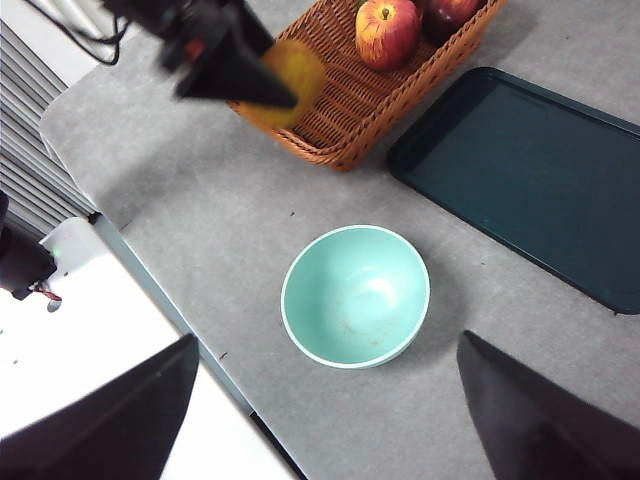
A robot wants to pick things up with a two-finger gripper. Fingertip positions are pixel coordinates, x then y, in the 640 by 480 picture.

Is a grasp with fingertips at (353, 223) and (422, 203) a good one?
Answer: No

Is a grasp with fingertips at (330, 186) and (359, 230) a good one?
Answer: No

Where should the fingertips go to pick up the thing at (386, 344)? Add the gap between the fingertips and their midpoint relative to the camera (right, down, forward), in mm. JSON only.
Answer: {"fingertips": [[383, 292], [432, 261]], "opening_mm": 50, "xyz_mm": [68, 32, 384]}

